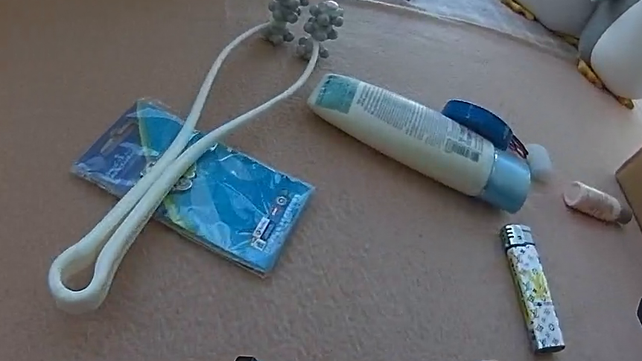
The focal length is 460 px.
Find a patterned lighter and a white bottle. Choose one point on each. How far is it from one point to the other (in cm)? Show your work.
Patterned lighter: pixel (545, 331), depth ≈ 24.3 cm
White bottle: pixel (404, 129), depth ≈ 25.8 cm
Offset across the image ≈ 14.0 cm
Depth offset = 25.8 - 24.3 = 1.5 cm
Straight-line distance = sqrt(offset across the image^2 + depth offset^2) = sqrt(14.0^2 + 1.5^2) = 14.1 cm
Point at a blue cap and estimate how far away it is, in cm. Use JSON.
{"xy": [508, 184], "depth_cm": 26.9}
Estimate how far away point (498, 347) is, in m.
0.24
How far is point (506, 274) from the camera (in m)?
0.27
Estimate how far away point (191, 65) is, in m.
0.25
